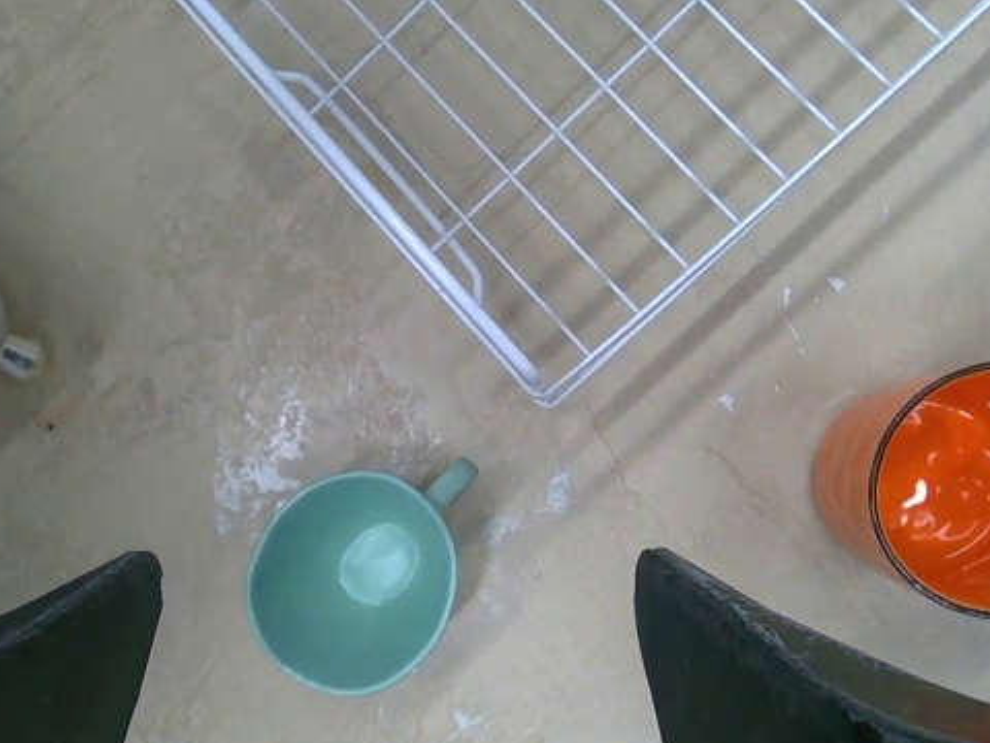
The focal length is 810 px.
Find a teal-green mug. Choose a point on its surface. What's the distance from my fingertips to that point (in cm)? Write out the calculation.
Where the fingertips would meet: at (394, 569), depth ≈ 14.8 cm
Teal-green mug: at (353, 570), depth ≈ 38.9 cm
Forward = object depth − fingertip depth = 38.9 − 14.8 = 24.1 cm
Right of the fingertips ≈ -3.3 cm
Down from the fingertips ≈ 4.1 cm
Straight-line distance = √(forward² + right² + down²) = √(24.1² + (-3.3)² + 4.1²) = 24.7 cm
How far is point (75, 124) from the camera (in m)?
0.426
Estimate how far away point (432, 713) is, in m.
0.387
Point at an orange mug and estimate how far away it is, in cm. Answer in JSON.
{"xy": [953, 477], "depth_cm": 34.4}
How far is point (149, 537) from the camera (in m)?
0.415
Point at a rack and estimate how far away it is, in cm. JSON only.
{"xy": [564, 116], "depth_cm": 38.2}
